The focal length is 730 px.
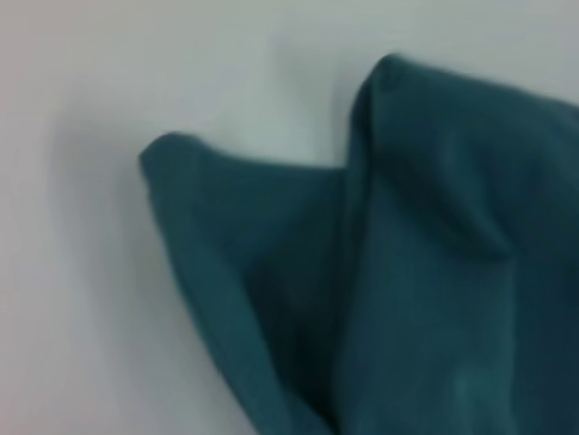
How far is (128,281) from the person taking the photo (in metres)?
0.223

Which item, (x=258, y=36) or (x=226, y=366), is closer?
(x=226, y=366)

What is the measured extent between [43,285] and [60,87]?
0.068 meters

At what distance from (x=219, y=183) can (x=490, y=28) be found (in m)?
0.151

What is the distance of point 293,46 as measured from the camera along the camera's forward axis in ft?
0.917

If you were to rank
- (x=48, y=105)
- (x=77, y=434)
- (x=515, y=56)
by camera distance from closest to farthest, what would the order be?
1. (x=77, y=434)
2. (x=48, y=105)
3. (x=515, y=56)

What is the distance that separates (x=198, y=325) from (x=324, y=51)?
0.122m

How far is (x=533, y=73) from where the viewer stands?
314 millimetres

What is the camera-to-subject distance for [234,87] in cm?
26.4

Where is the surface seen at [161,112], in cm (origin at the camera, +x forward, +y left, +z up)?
(25.0, 4.4, 3.6)

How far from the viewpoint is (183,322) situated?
224mm

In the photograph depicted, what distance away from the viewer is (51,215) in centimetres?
22.4

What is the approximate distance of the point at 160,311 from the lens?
0.223 meters

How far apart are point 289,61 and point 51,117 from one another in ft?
0.295

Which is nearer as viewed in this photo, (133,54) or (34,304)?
(34,304)

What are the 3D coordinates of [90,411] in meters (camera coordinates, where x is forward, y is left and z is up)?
(0.205, 0.056, -0.055)

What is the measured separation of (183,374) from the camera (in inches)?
8.56
